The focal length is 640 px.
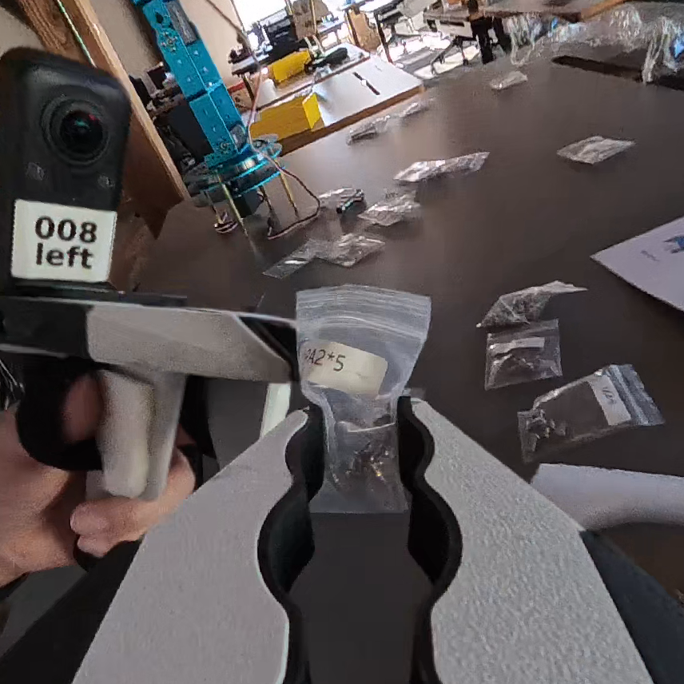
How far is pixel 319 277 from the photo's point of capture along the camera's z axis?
59.0 cm

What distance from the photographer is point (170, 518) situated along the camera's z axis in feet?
0.317

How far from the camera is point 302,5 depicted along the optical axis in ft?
16.977

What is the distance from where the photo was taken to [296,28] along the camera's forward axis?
522.3cm

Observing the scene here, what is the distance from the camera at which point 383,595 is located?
25.0 centimetres

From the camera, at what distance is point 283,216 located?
79.9cm

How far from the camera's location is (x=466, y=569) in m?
0.083

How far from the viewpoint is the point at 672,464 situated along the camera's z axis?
0.830 ft
